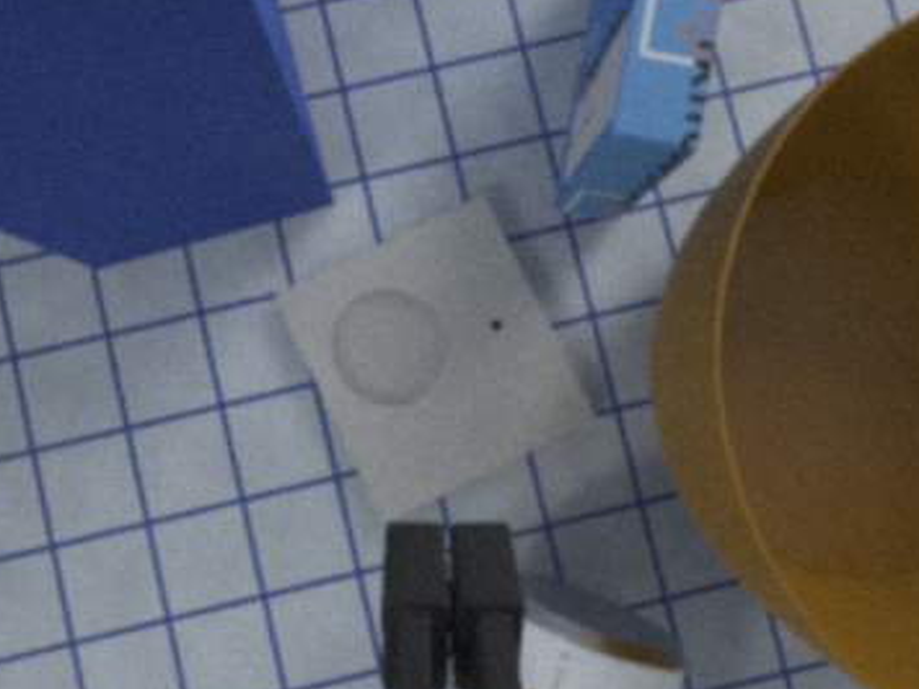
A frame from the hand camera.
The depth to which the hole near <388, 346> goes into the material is 0.4 centimeters.
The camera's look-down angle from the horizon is 84 degrees.
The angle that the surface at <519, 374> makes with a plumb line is 90 degrees.
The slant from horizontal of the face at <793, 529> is 0 degrees.
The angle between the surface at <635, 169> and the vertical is 0 degrees.
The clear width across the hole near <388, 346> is 4.5 centimeters.
